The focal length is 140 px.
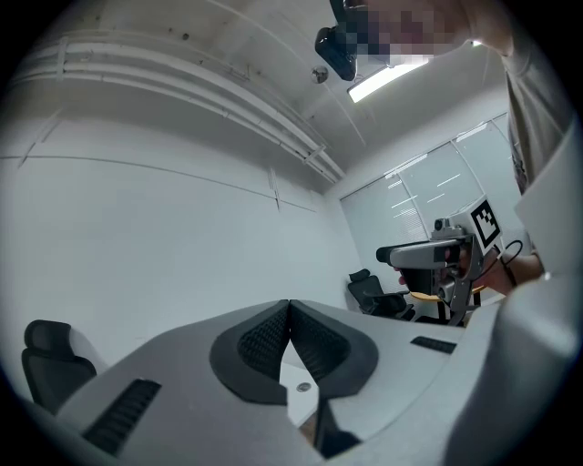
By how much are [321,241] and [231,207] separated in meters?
1.16

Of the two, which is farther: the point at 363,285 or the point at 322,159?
the point at 322,159

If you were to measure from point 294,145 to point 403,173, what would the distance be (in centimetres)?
164.3

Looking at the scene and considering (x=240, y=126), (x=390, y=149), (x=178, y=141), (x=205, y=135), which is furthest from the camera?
(x=390, y=149)

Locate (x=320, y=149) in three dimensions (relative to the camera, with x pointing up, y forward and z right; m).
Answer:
(1.098, 1.641, 0.392)

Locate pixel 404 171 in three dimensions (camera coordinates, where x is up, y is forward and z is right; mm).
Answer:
(912, 1614, 1697)

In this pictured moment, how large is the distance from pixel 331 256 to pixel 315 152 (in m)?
1.41

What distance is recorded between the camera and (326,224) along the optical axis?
6.667 feet

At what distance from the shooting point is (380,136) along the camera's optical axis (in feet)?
6.10

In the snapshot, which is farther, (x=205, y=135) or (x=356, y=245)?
(x=356, y=245)

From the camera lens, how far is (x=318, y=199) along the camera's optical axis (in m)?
2.17

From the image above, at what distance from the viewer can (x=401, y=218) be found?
1.62 metres

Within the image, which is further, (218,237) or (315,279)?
(315,279)

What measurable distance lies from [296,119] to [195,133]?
1.53 m

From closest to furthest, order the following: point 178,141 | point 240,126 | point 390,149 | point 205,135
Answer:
point 178,141 < point 205,135 < point 240,126 < point 390,149

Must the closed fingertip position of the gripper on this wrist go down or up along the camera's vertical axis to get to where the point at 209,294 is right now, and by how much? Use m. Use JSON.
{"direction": "down", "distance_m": 0.318}

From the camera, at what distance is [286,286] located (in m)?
1.12

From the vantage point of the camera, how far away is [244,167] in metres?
1.30

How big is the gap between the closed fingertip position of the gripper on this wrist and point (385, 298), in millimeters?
886

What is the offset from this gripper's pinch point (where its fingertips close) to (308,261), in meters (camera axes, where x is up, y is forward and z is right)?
(-0.259, 1.317, 0.179)

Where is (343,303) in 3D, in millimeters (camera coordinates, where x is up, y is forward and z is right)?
(-933, 1610, 694)

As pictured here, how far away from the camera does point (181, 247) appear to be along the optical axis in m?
0.69

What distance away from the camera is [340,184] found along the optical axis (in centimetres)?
226.2

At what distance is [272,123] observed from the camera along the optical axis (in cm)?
132.4

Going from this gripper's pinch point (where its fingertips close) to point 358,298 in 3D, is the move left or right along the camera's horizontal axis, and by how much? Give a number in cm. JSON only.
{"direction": "right", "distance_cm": 86.9}

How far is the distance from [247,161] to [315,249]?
4.160ft

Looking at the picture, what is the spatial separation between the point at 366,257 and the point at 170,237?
87.69 inches
